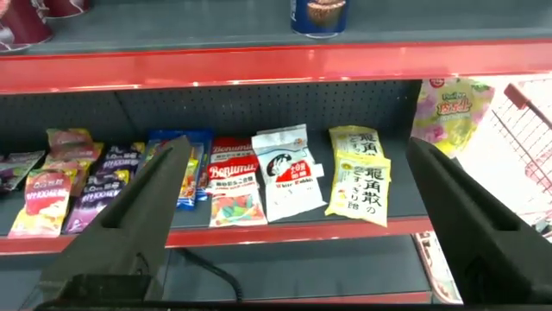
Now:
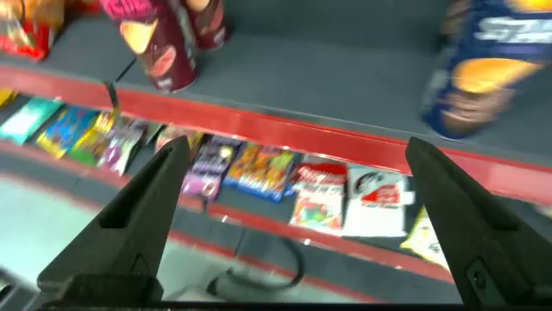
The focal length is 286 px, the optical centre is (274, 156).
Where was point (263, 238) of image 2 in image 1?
[190, 276]
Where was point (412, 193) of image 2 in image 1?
[321, 165]
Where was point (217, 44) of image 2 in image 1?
[76, 8]
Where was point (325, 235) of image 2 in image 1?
[251, 227]
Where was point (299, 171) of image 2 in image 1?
[208, 173]
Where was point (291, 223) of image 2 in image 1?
[212, 226]
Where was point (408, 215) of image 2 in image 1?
[322, 187]
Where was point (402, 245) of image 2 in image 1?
[326, 213]
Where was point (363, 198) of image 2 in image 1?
[277, 180]
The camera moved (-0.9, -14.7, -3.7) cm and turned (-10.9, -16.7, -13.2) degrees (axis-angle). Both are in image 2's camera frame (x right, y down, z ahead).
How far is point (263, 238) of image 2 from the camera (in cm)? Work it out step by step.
Match in image 1: (190, 276)
Lens distortion: small
Without the rotation = (190, 276) rotated by (10.9, 16.7, 13.2) degrees = (261, 201)
Shift in y = 201 - 238 = -37 px
Pixels from centre = 201 - 156 = 45 px
Depth = (focal length * move down - pixels from centre * move ahead) / shift = (286 * (-14.7) - 45 * (-3.7)) / (-37) = (-4204.2 - (-166.5)) / (-37) = -4037.7 / (-37) = 109.1 cm
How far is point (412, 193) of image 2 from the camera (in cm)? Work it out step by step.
Match in image 1: (321, 165)
Lens distortion: small
Without the rotation = (321, 165) rotated by (10.9, 16.7, 13.2) degrees = (417, 131)
Shift in y = 131 - 193 = -62 px
Pixels from centre = 131 - 156 = -25 px
Depth = (focal length * move down - pixels from centre * move ahead) / shift = (286 * (-14.7) - (-25) * (-3.7)) / (-62) = (-4204.2 - 92.5) / (-62) = -4296.7 / (-62) = 69.3 cm
